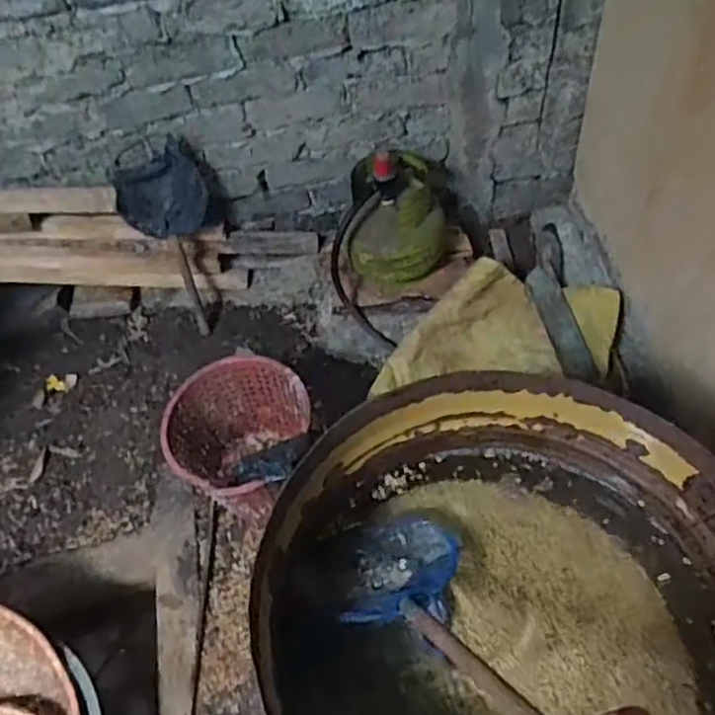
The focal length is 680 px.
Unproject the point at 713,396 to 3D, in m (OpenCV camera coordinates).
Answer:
(0.692, 0.076, 1.313)

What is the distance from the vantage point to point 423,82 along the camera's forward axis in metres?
1.537

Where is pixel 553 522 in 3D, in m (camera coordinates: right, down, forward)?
(0.301, 0.254, 1.039)

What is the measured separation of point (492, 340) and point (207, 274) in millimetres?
753

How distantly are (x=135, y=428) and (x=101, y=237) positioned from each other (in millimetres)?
497

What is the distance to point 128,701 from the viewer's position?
138.5 centimetres

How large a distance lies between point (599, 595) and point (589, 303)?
32.69 inches

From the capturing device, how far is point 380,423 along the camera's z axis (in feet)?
3.084

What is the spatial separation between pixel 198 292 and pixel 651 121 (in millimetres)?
1126

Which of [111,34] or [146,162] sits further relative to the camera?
[146,162]

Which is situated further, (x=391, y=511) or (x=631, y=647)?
(x=391, y=511)

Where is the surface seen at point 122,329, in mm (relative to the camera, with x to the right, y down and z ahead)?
(-627, -75, 1808)

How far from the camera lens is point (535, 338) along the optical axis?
5.324ft

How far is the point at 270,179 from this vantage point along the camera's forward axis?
1.676 metres

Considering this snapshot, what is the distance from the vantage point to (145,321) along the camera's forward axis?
1808 millimetres

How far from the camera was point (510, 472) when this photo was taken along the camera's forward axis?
1.039m

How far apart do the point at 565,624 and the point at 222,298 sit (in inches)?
47.95

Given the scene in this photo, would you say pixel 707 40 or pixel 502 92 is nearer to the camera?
pixel 707 40

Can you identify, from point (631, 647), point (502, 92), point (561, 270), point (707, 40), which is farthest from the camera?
point (561, 270)

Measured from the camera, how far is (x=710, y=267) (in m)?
1.210

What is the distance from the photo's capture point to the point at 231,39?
1398 millimetres

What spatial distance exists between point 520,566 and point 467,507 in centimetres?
13.1

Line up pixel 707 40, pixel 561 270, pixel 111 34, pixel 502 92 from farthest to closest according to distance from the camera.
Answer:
1. pixel 561 270
2. pixel 502 92
3. pixel 111 34
4. pixel 707 40
